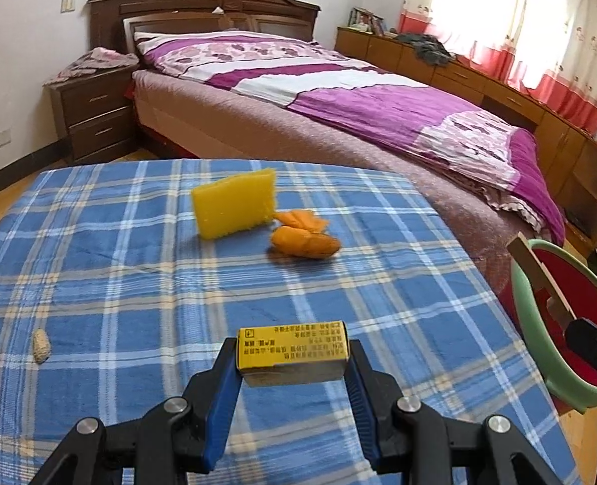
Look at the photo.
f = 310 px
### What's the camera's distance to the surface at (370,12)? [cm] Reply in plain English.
The scene depth at the surface at (370,12) is 280.1 cm.

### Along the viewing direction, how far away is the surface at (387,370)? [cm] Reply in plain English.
The distance from the camera to the surface at (387,370) is 20.6 cm.

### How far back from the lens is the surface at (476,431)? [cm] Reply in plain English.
Measured from the camera, the surface at (476,431) is 6.2 cm away.

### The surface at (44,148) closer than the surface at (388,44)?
Yes.

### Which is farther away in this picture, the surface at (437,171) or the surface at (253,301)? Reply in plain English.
In this photo, of the surface at (437,171) and the surface at (253,301), the more distant one is the surface at (437,171).

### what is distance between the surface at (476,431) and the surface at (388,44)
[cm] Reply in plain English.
Measured point to point, the surface at (476,431) and the surface at (388,44) are 345.1 cm apart.

